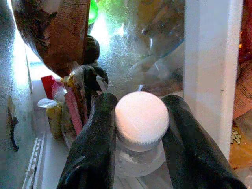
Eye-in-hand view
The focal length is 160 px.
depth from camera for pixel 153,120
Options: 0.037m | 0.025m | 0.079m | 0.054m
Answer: 0.079m
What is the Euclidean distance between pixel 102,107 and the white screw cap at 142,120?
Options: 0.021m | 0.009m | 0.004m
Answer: 0.021m
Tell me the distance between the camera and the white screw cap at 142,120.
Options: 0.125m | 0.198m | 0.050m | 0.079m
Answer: 0.079m
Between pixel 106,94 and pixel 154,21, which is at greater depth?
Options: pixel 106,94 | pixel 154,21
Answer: pixel 154,21
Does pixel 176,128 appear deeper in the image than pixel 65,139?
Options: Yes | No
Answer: No
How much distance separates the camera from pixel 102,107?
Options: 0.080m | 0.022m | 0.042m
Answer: 0.080m
